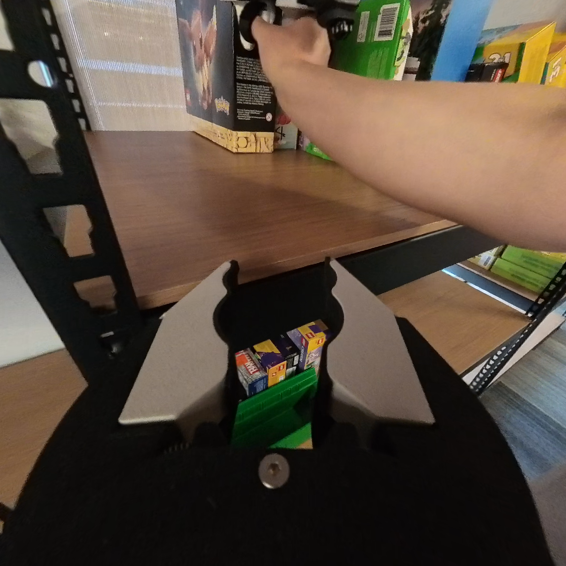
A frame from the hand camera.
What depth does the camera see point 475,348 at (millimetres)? about 826 millimetres
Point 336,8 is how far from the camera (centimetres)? about 25.5 centimetres
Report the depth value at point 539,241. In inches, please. about 7.2 inches
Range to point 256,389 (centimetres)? about 54.3 centimetres
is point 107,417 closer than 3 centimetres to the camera no
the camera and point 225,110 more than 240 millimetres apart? yes
